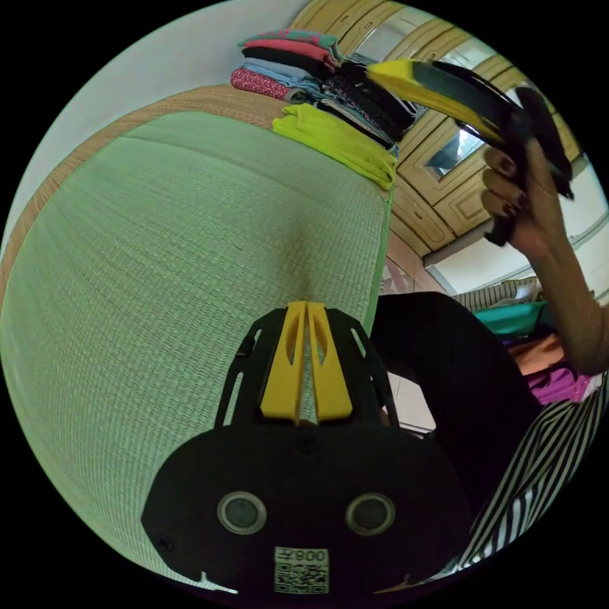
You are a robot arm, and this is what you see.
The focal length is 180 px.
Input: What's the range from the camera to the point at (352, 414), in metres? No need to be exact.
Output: The depth is 0.06m.
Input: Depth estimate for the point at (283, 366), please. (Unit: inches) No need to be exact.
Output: Estimated at 3in.
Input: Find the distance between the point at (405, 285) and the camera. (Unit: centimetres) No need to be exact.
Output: Depth: 125cm.
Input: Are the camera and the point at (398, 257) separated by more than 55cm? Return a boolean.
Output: True
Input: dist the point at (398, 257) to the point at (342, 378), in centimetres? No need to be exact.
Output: About 149cm.
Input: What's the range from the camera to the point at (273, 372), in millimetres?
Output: Estimated at 77mm.
